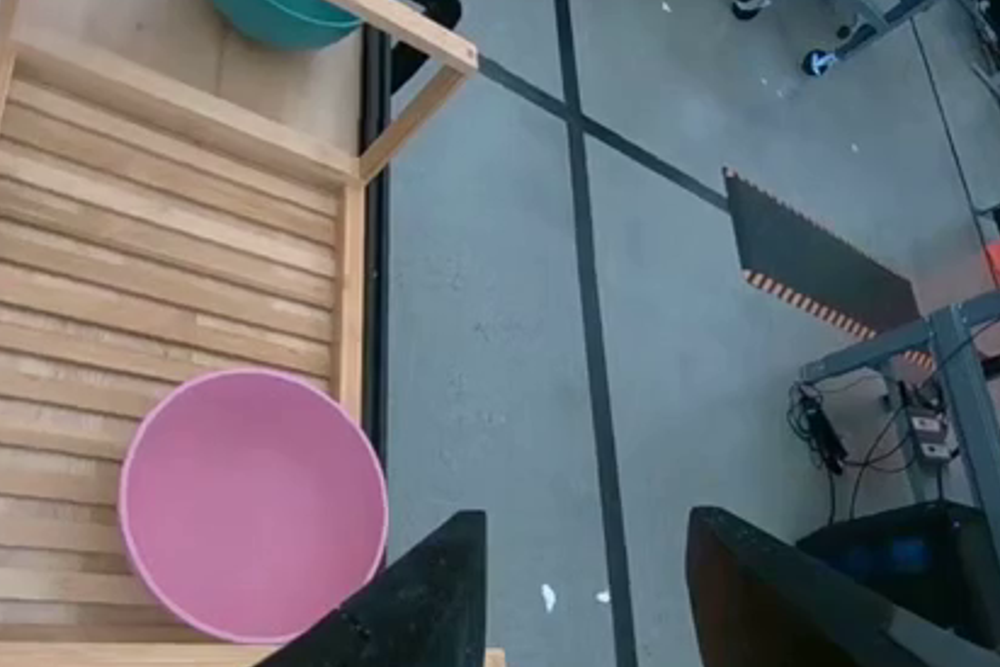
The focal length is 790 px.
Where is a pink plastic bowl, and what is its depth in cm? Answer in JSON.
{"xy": [253, 483], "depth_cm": 47.5}
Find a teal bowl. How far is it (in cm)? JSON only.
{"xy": [270, 8], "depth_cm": 55.4}
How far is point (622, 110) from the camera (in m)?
2.63
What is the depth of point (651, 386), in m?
2.23
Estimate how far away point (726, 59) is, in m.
3.28
